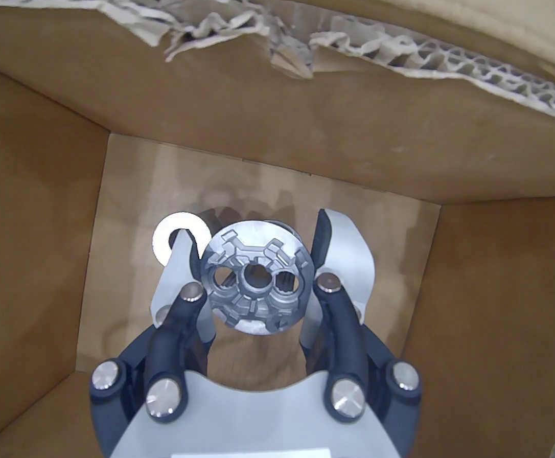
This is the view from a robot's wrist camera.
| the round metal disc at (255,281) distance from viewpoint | 0.108 metres. |
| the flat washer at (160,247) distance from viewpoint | 0.158 metres. |
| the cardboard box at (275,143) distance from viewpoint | 0.142 metres. |
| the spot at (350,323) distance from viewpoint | 0.075 metres. |
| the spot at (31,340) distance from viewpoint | 0.162 metres. |
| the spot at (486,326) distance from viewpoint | 0.154 metres. |
